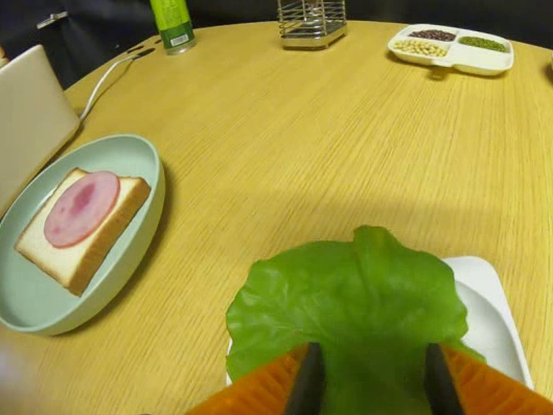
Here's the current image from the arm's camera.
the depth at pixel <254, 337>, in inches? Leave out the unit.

6

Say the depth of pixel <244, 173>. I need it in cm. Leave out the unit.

28

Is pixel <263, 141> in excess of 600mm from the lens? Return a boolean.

False

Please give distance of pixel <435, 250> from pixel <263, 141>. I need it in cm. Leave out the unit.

19

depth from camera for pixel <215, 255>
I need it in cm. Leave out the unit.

23

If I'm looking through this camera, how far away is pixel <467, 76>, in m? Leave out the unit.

0.32

